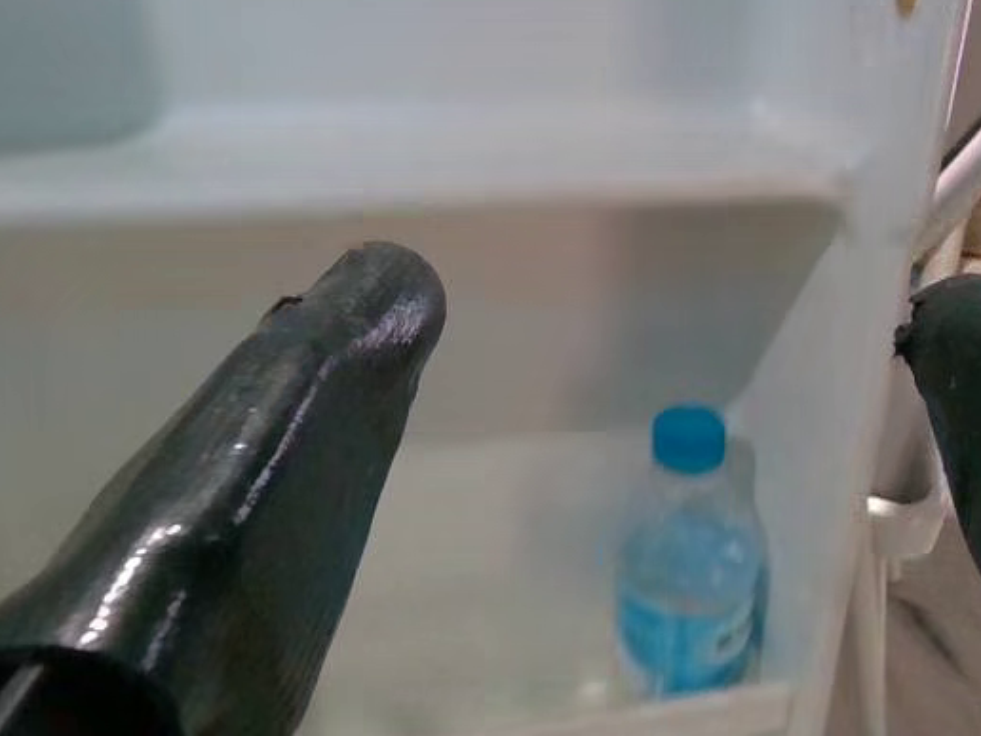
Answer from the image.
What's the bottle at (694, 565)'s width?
About 6.4 cm, judging by the image.
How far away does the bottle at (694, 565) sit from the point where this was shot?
32.1 cm.
